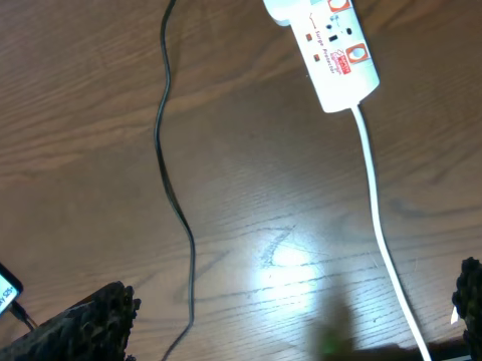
What vertical offset, in the gripper frame, lies between the white adapter near [320, 19] and the gripper's approach axis?
8.2 cm up
Please report the left/right offset of the white adapter near [320, 19] from the gripper.
3.8 cm right
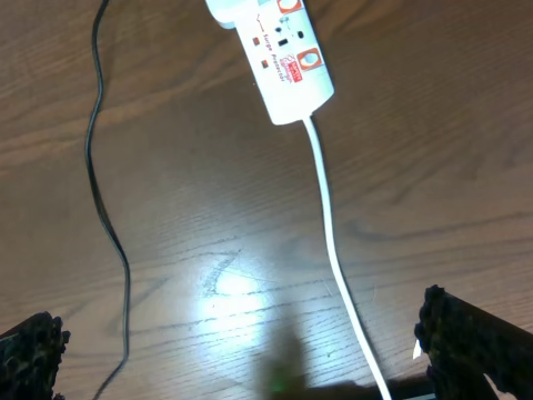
What vertical offset, in the gripper frame, lies between the white adapter near [269, 21] and the gripper's approach axis?
8.2 cm up
Please report the left/right offset of the white adapter near [269, 21] from the gripper.
3.8 cm right
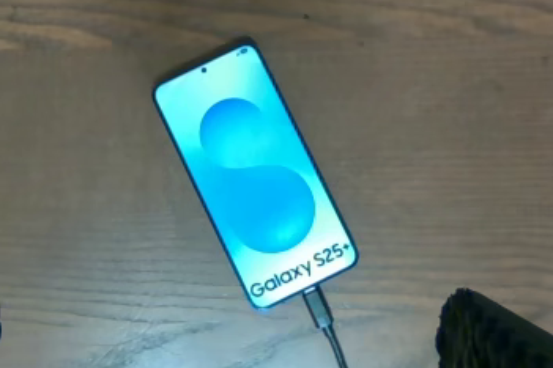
Please report the left/right offset of the phone near [281, 227] from the gripper.
4.0 cm right
